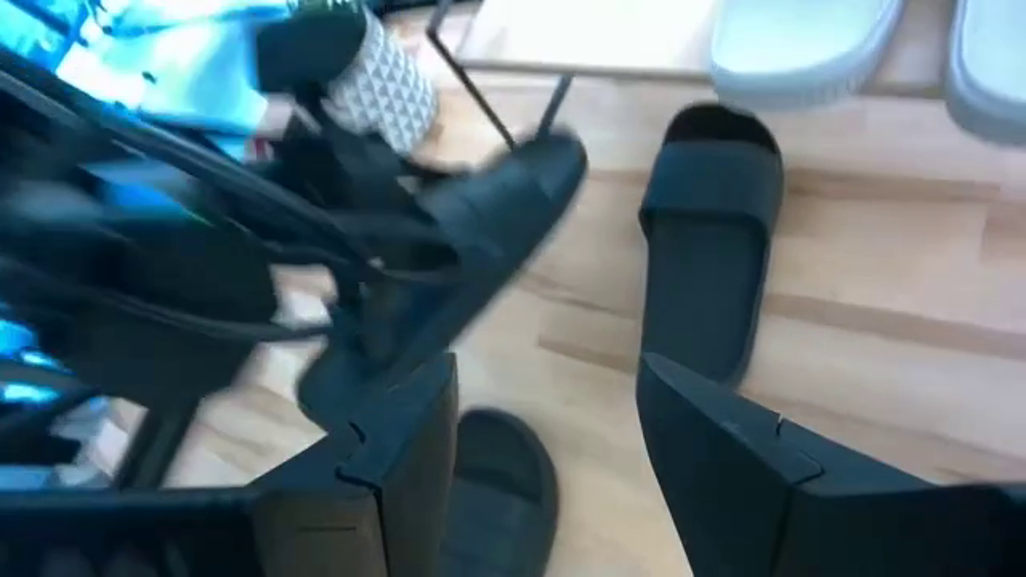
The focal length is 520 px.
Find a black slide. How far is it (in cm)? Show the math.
Location: (714, 194)
Edges: (643, 229), (769, 254)
Size in the image = sqrt((769 - 643)^2 + (254 - 229)^2) = 128 px
Physical size ≈ 9.2 cm
Depth = focal length * physical size / size in the image = 520 * 9.2 / 128 = 37.4 cm
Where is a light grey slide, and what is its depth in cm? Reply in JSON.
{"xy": [799, 48], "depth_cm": 25.1}
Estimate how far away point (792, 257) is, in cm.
38.5
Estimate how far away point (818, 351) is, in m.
0.356
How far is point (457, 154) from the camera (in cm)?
59.3
